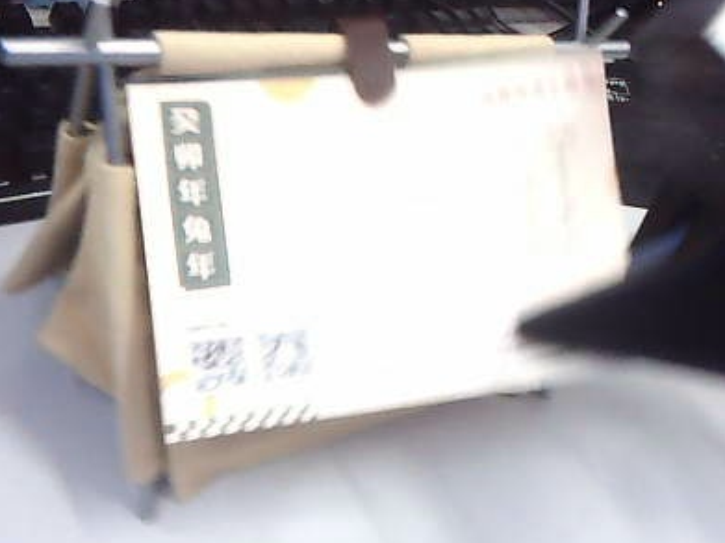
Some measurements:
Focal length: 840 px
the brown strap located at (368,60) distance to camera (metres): 0.257
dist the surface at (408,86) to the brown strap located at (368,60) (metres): 0.017
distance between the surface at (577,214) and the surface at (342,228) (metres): 0.086
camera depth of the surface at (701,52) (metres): 0.257
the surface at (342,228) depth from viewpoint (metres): 0.261
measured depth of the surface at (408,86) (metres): 0.265
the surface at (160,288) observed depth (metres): 0.248
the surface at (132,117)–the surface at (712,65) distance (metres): 0.175
